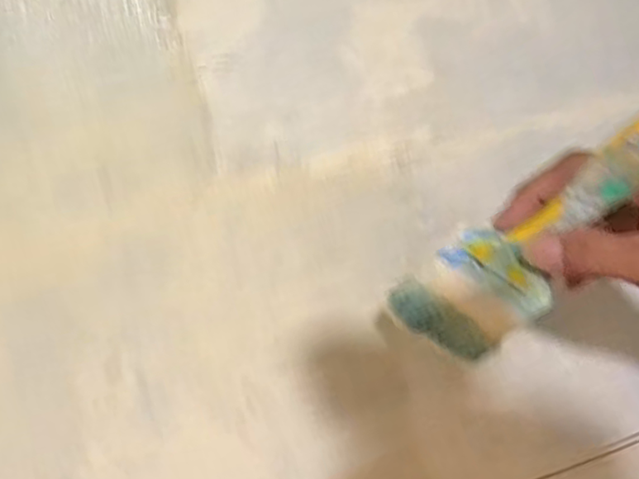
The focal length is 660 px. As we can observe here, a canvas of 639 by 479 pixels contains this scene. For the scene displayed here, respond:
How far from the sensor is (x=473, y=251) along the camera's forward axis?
33.8cm

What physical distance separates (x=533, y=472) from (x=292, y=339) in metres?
0.24

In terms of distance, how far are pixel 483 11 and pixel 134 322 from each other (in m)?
0.35

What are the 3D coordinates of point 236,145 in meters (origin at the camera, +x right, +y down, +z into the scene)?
(-0.060, -0.068, 0.481)

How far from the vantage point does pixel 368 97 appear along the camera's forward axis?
1.607ft

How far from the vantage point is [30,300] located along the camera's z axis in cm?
48.3

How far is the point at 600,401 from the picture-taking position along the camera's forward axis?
543mm

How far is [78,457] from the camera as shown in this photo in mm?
506

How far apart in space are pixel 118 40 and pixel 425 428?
1.235ft

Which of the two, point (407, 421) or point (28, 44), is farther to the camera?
point (407, 421)

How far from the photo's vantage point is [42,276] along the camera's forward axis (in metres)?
0.48

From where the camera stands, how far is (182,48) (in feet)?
1.54

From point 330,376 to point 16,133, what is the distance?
0.29m

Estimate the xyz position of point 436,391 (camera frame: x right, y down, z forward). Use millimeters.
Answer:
(96, 125, 534)

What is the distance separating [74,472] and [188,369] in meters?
0.12

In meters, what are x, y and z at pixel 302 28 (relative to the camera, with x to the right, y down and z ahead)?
(-0.012, -0.151, 0.473)

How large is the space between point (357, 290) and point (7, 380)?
0.866ft

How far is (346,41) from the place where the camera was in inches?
18.94

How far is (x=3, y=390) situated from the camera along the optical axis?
0.49 meters

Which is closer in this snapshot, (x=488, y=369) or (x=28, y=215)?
(x=28, y=215)
